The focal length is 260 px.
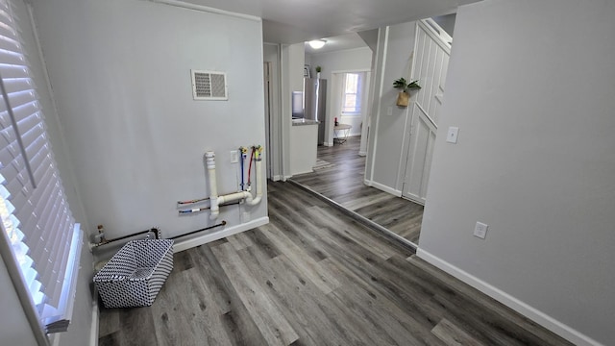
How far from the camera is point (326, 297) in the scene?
1.97 meters

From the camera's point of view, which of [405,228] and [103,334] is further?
[405,228]

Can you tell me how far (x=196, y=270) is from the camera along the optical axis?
2.22 metres

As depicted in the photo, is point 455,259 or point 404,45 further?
point 404,45

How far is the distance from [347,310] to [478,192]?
133 cm

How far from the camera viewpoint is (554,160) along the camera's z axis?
1.61 metres

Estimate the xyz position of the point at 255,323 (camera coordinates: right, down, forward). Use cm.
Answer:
(-35, 101, 173)

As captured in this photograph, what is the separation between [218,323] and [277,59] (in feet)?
11.4

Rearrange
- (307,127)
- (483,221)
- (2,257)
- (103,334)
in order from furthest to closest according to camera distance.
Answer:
(307,127) → (483,221) → (103,334) → (2,257)

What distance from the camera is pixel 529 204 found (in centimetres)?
174

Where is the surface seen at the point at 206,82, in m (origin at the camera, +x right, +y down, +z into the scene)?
(-0.88, -0.79, 2.25)

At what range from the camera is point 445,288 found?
2.08 m

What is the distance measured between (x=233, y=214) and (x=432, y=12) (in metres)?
2.63

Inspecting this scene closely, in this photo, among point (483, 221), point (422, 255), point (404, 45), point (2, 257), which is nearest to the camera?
point (2, 257)

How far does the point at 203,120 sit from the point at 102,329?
1659mm

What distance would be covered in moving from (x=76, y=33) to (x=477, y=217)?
314cm

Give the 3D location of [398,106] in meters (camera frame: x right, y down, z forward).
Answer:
(1.27, -0.93, 3.62)

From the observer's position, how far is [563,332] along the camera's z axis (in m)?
1.68

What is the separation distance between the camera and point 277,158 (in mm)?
4406

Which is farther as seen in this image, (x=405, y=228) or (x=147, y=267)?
(x=405, y=228)

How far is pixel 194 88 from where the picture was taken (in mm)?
2215

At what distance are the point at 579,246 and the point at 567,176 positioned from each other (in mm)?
434

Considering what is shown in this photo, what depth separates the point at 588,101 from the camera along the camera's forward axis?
1.46 meters
